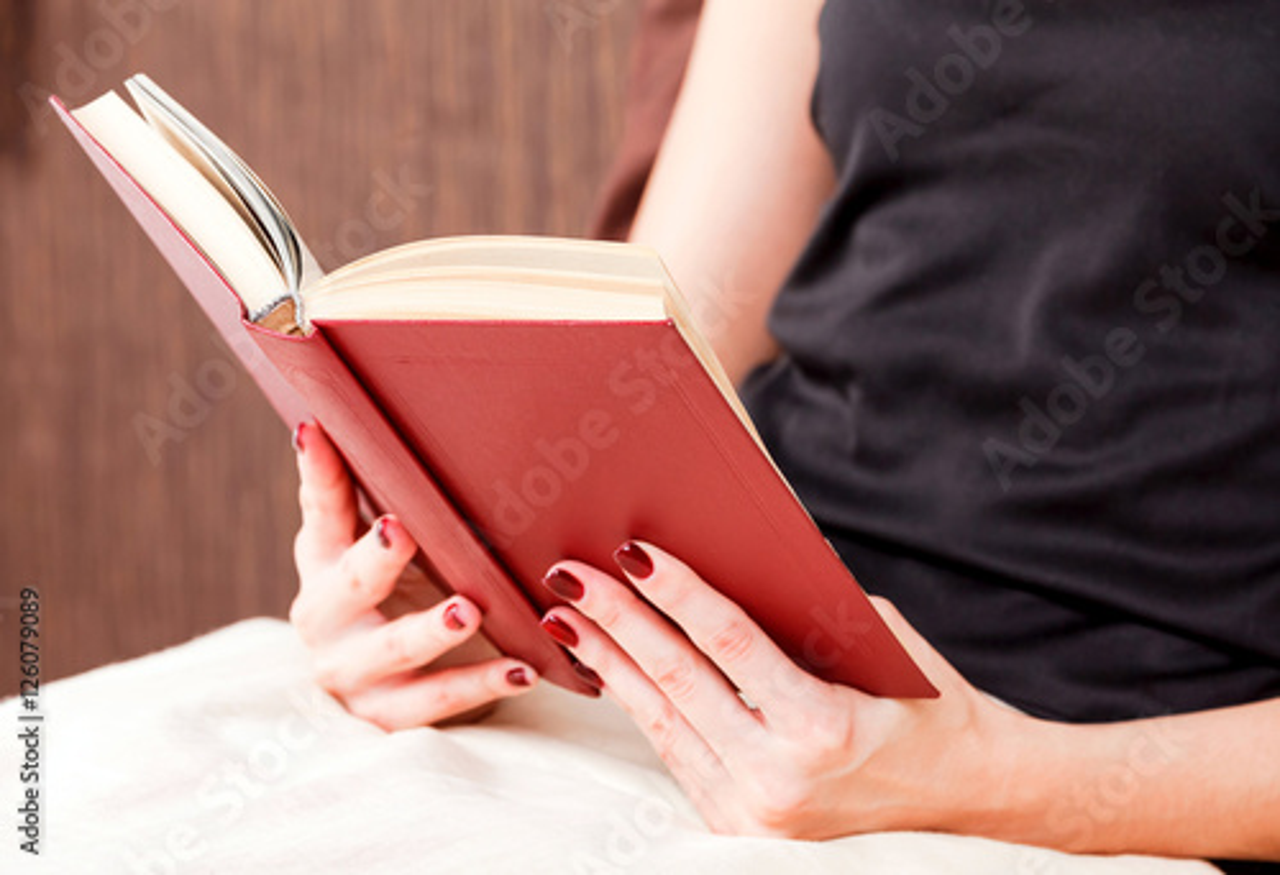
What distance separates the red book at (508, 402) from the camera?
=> About 52.2 centimeters from the camera.
